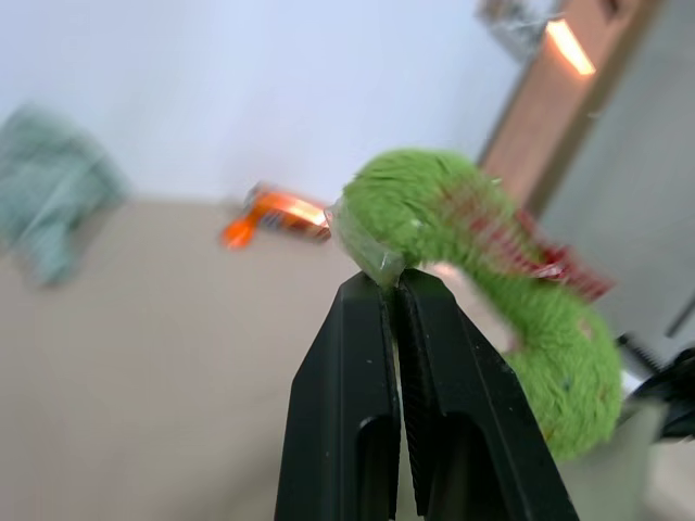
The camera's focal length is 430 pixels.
[request] between pixel (45,289) and pixel (552,378) which is further from camera
Use a full sentence.
[reply] Of pixel (45,289) and pixel (552,378), the more distant from the viewpoint is pixel (45,289).
[request] How far into the scene is pixel (28,253), counting from the camera (inches)? Use a full sentence.
[reply] The camera is separated from pixel (28,253) by 14.7 in.
[request] camera to pixel (503,263) distance pls
In inches, please. Use a full sentence.
[reply] Pixel (503,263) lies at roughly 3.8 in from the camera.
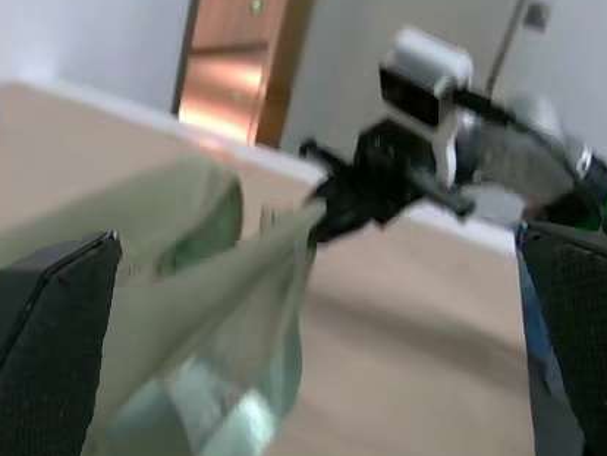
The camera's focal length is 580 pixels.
[request] between pixel (571,373) and pixel (201,142) which is further from camera
Use a full sentence.
[reply] Of pixel (571,373) and pixel (201,142), the more distant from the viewpoint is pixel (201,142).
[request] How far into the scene is pixel (425,122), counting from the camera (inches)? Use a full sentence.
[reply] The camera is separated from pixel (425,122) by 13.7 in.
[request] camera to pixel (516,153) distance pls
In inches, please. Use a full sentence.
[reply] Pixel (516,153) lies at roughly 16.2 in from the camera.
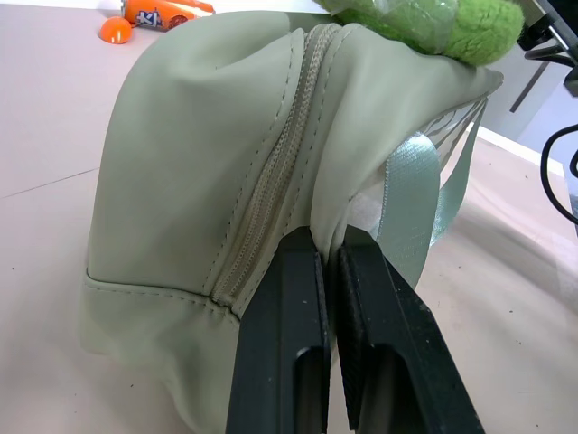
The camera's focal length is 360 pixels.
[request] between pixel (533,259) and pixel (293,80) which is further from camera
Use a full sentence.
[reply] Of pixel (533,259) and pixel (293,80), the more distant from the viewpoint is pixel (533,259).
[request] How far into the scene is pixel (357,104), counting from the camera (inches)? Use a full sentence.
[reply] The camera is separated from pixel (357,104) by 3.4 in.
[request] camera to pixel (113,135) distance pls
In inches, please. Use a full sentence.
[reply] Pixel (113,135) lies at roughly 4.0 in from the camera.
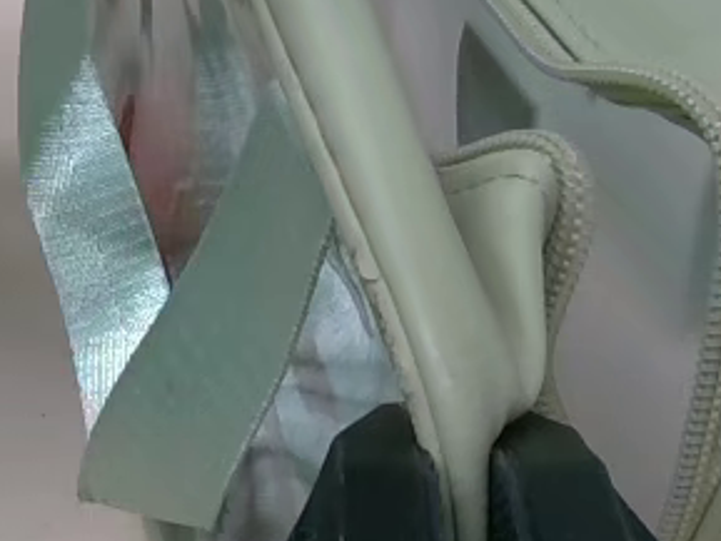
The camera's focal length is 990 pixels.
[request] between pixel (248,447) and pixel (130,300) which is further from camera
Use a full sentence.
[reply] Of pixel (248,447) and pixel (130,300), the more distant from the viewpoint is pixel (130,300).
[request] How far into the scene is pixel (402,307), counting from the camera (inches)? Use a full sentence.
[reply] The camera is separated from pixel (402,307) by 3.2 in.
[request] camera to pixel (532,68) distance pls
In inches, please. Use a full sentence.
[reply] Pixel (532,68) lies at roughly 4.8 in from the camera.
